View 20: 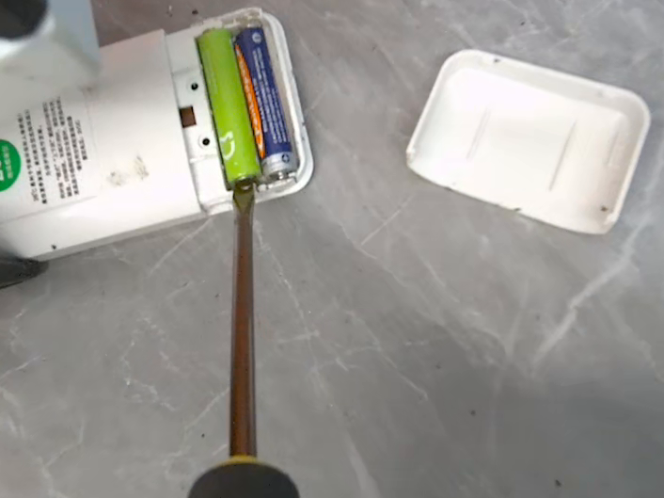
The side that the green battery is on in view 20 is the left.
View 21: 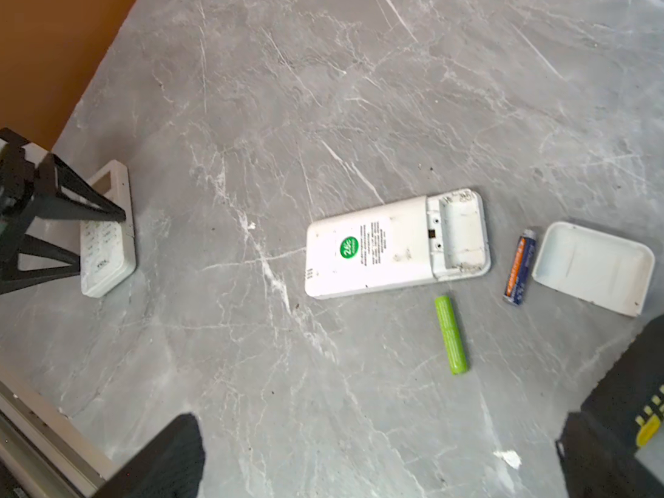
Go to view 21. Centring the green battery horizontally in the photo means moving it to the left.
